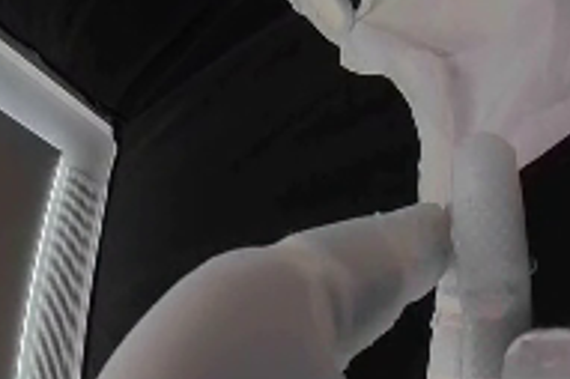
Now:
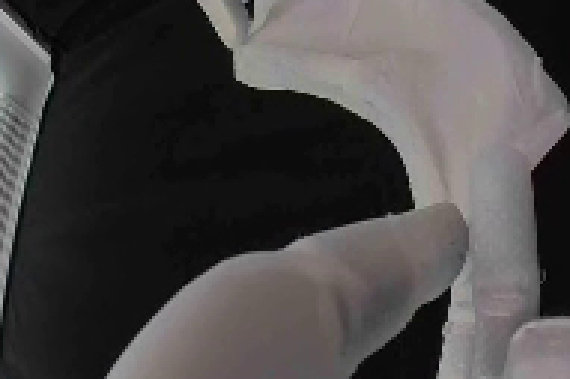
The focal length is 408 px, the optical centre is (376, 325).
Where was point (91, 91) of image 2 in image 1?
[155, 153]
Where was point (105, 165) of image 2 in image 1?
[177, 220]
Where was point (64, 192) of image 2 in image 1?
[137, 252]
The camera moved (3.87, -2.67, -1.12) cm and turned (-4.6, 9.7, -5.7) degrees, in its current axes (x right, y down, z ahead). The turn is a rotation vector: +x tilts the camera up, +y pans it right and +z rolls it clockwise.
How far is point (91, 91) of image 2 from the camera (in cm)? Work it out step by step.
Match in image 1: (155, 153)
Lens distortion: too large to triangulate
Depth by eye: about 96.0 cm
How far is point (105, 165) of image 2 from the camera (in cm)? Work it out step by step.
Match in image 1: (177, 220)
Lens distortion: too large to triangulate
Depth by eye: about 87.7 cm
